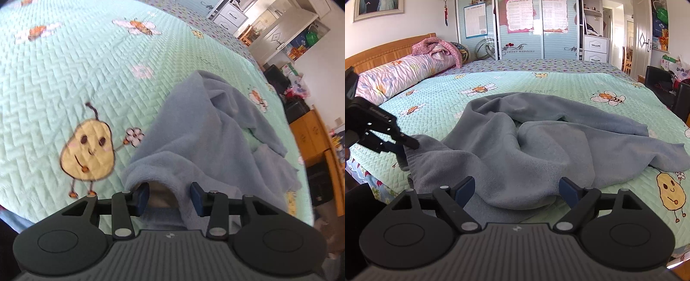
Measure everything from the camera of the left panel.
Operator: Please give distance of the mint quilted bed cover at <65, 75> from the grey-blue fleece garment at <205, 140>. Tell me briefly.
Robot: Just about 26.3 centimetres.
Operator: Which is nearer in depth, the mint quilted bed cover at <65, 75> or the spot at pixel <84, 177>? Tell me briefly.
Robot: Closer: the spot at pixel <84, 177>
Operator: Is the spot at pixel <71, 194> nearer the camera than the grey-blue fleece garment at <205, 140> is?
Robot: yes
